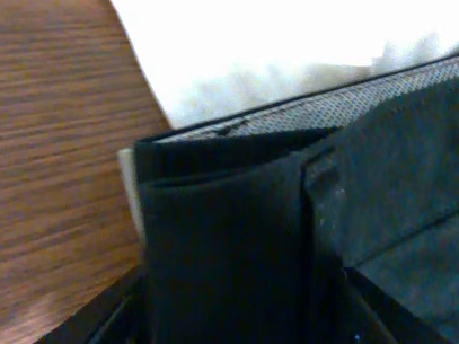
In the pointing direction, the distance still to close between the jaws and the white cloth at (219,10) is 5 cm.
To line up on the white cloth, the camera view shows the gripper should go up.
